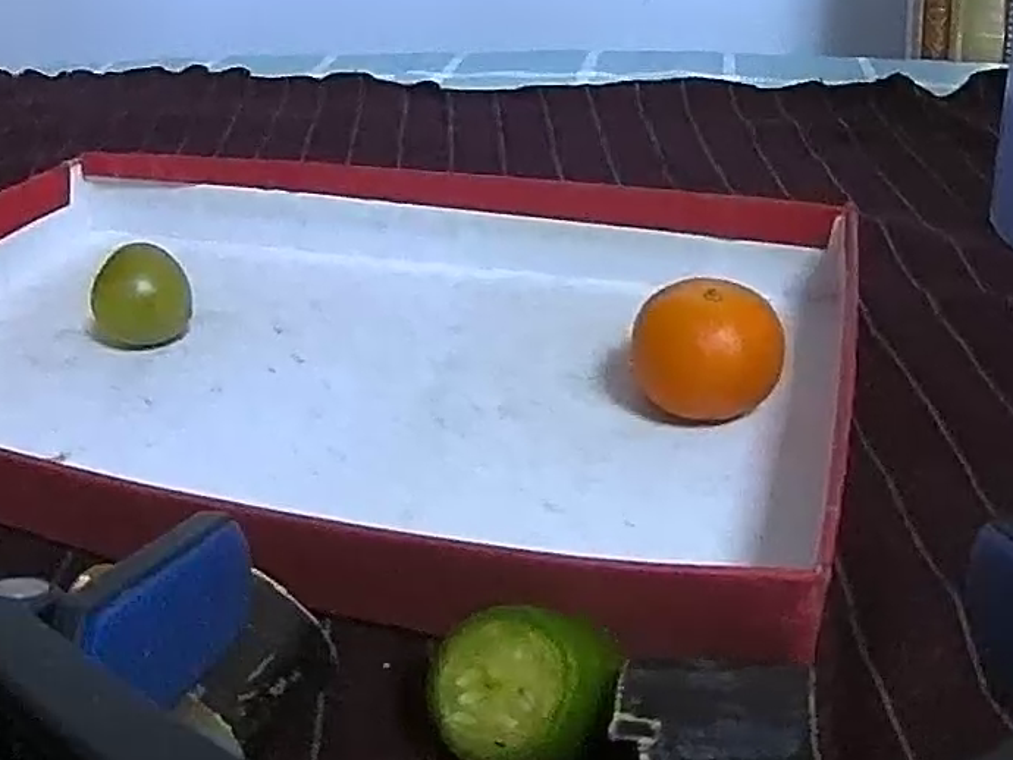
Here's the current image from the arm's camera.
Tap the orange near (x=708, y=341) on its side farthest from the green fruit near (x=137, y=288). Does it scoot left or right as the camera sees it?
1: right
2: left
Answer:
2: left
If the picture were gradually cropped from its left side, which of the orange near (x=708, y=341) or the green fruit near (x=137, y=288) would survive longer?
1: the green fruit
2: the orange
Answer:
2: the orange
